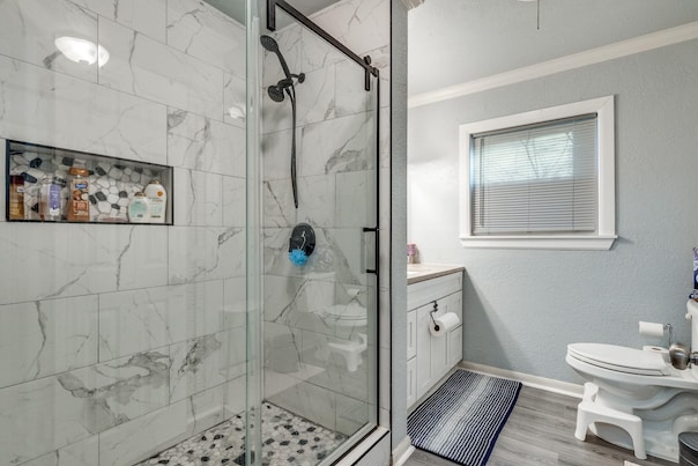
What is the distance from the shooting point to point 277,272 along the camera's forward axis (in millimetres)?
1637

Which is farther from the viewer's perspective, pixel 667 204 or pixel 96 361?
pixel 667 204

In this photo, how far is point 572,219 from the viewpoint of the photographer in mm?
2426

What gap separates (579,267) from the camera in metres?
2.37

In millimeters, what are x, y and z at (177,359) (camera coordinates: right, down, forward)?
(-866, 636, 1727)

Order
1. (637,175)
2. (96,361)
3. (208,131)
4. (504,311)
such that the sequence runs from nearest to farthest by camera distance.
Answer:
(96,361)
(208,131)
(637,175)
(504,311)

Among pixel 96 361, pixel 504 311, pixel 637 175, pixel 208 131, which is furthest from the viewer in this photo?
pixel 504 311

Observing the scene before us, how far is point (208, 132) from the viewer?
183 centimetres

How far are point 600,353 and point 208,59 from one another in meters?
2.70

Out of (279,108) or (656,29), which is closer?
(279,108)

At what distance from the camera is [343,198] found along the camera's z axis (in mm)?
1655

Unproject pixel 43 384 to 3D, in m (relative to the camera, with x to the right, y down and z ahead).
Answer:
(-1.16, 0.57, 1.30)

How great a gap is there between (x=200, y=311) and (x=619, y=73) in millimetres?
2978

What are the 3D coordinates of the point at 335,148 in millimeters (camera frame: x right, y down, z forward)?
(-64, -409, 1666)

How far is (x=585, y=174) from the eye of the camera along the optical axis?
238 centimetres

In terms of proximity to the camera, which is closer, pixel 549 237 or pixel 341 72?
pixel 341 72

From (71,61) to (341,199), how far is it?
3.95ft

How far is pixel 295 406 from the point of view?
5.53 feet

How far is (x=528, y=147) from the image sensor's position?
2.59 m

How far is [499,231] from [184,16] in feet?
8.16

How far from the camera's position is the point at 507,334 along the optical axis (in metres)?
2.63

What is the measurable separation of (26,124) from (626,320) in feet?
10.8

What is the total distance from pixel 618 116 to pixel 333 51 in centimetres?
196
